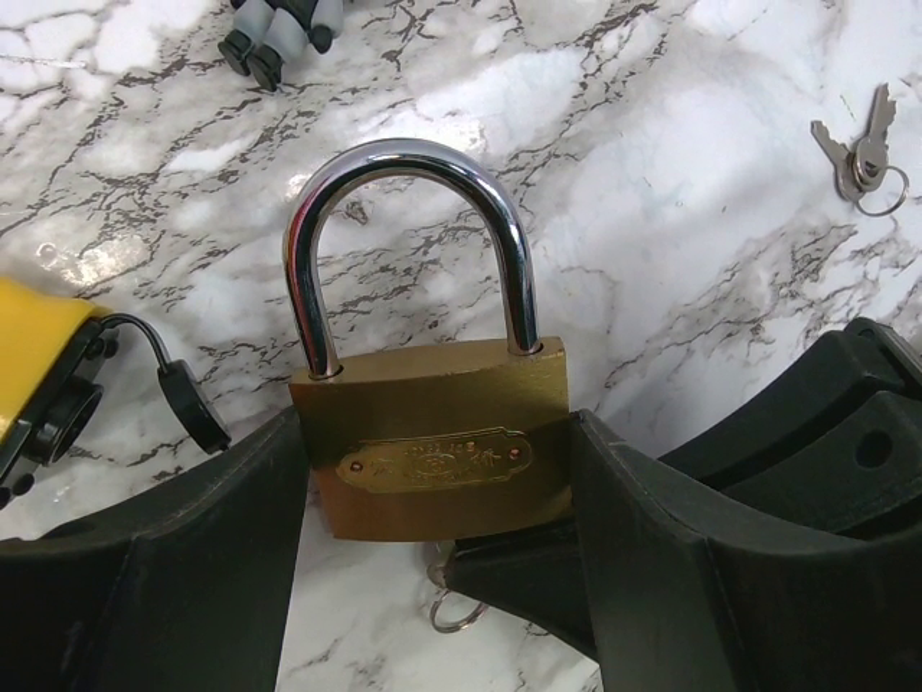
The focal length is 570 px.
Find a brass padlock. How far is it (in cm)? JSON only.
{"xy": [437, 443], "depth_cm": 13.7}
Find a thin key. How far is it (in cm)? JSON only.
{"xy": [837, 152], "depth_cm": 22.2}
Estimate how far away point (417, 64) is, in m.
0.154
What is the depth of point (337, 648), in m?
0.168
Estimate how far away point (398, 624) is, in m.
0.175
